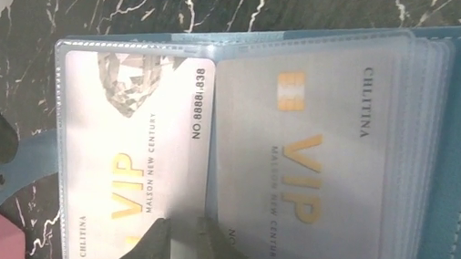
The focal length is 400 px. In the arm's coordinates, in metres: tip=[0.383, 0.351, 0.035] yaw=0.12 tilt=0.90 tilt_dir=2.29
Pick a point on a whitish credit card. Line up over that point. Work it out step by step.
Whitish credit card: at (138, 97)
Where the gripper would land: (173, 219)
Error right in the picture: about -0.010 m
Error up in the picture: about 0.045 m
Picture right, in the arm's axes = (cos(yaw), sin(yaw)) = (cos(0.12), sin(0.12)) = (0.993, 0.120)
Picture up, in the arm's axes = (-sin(yaw), cos(yaw)) = (-0.120, 0.993)
Move = error right * picture right + error up * picture up = -0.010 * (0.993, 0.120) + 0.045 * (-0.120, 0.993) = (-0.015, 0.043) m
New position = tip + move = (0.383, 0.351) + (-0.015, 0.043) = (0.368, 0.394) m
Distance to move = sqrt((-0.015)^2 + 0.043^2) = 0.046 m
Already lined up (within 0.02 m)? 0.046 >= 0.02, so no
